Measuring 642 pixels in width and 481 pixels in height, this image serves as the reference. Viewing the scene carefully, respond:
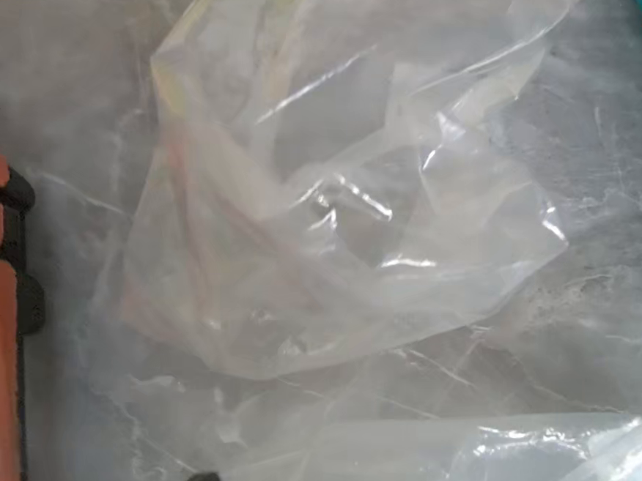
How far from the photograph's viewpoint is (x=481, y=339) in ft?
0.819

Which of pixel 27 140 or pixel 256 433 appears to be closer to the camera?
pixel 256 433

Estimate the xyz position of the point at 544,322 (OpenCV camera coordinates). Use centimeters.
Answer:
(11.9, 4.2, 24.4)

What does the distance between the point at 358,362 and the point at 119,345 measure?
0.118 metres

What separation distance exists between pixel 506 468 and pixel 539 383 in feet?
0.137

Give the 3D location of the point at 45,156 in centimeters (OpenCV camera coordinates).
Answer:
(-14.5, -4.5, 32.9)

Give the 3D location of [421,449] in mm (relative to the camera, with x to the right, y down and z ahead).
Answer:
(50, 96, 240)

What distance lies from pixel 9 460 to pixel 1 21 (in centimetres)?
25.7

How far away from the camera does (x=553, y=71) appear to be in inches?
11.34

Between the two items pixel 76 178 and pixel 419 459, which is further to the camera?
pixel 76 178

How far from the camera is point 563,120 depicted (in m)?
0.277

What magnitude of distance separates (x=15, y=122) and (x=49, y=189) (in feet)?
0.160

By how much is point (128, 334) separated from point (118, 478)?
62 millimetres

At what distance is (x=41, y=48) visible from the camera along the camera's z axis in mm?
357

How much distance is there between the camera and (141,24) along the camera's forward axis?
35.1 cm

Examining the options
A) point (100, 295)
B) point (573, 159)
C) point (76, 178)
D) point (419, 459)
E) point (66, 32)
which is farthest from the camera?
point (66, 32)

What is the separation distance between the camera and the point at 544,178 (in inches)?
10.57

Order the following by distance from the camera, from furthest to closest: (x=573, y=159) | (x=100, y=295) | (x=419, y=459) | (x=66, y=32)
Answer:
(x=66, y=32)
(x=100, y=295)
(x=573, y=159)
(x=419, y=459)

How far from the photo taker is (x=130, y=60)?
1.122 ft

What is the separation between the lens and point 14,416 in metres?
0.244

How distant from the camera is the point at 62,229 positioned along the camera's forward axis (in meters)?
0.311

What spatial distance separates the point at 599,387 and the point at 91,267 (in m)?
0.271

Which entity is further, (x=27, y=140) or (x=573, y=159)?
(x=27, y=140)
